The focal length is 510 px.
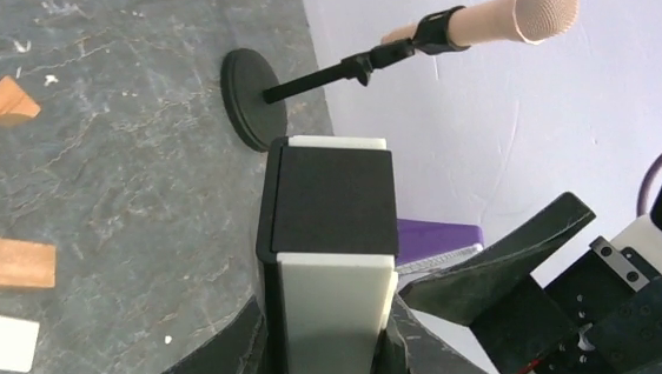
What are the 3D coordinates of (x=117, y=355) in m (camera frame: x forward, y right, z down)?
(0.339, -0.147, 0.116)

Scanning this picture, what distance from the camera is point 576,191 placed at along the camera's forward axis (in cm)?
75.5

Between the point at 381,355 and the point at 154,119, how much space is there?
0.373 metres

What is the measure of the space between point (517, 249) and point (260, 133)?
13.51 inches

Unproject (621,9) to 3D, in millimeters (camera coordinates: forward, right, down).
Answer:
(706, 398, -242)

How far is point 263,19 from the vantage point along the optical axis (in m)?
0.657

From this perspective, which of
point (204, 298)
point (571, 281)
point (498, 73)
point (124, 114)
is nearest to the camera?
point (571, 281)

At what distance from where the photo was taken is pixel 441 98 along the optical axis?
2.641 ft

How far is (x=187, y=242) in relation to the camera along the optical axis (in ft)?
1.418

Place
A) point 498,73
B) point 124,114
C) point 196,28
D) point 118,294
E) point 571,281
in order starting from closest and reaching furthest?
1. point 571,281
2. point 118,294
3. point 124,114
4. point 196,28
5. point 498,73

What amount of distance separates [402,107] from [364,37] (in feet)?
0.422

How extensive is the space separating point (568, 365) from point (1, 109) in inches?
13.39

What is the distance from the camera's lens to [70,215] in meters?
0.330

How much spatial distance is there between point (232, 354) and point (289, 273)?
0.061 ft

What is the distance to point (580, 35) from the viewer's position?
0.728 metres

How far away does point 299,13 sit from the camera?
2.541 ft

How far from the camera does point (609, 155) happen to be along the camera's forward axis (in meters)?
0.734

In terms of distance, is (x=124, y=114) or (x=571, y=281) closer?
(x=571, y=281)

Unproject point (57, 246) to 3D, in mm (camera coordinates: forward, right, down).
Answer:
(317, -173, 38)

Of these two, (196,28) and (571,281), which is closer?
(571,281)

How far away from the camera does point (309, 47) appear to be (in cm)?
78.2

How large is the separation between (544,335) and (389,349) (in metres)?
0.220
